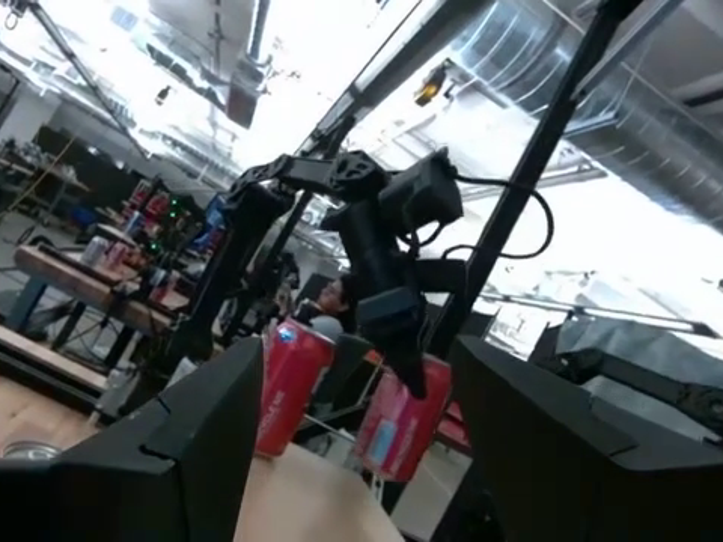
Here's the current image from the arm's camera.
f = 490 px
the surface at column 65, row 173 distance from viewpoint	487 centimetres
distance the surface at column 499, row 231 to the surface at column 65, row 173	535 centimetres
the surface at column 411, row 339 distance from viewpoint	47 centimetres
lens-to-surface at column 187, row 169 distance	526 centimetres
